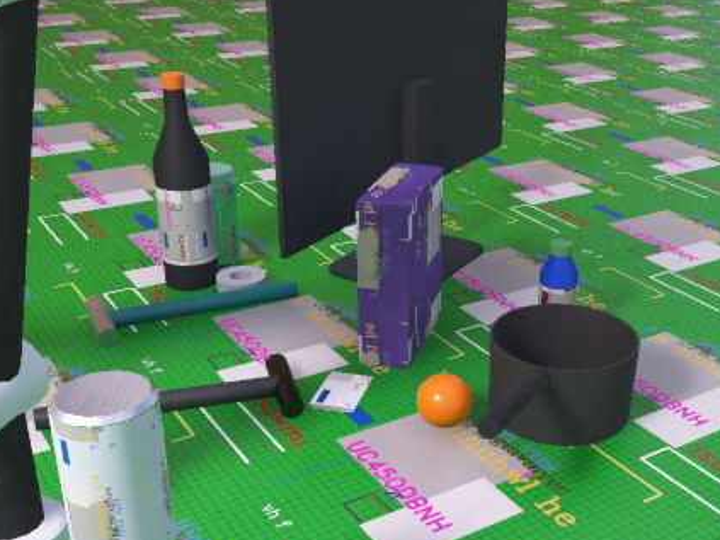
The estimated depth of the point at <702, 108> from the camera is 245.9 centimeters.
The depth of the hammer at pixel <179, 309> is 138.1 centimeters.
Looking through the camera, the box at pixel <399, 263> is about 119.2 centimeters away.
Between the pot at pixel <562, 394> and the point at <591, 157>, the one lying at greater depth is the point at <591, 157>.
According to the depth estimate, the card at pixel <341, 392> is 119.7 centimeters from the camera.
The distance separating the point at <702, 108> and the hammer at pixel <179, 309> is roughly 160.5 centimeters.
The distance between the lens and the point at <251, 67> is 285.9 centimeters.
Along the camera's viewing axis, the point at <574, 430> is 106.8 centimeters out.
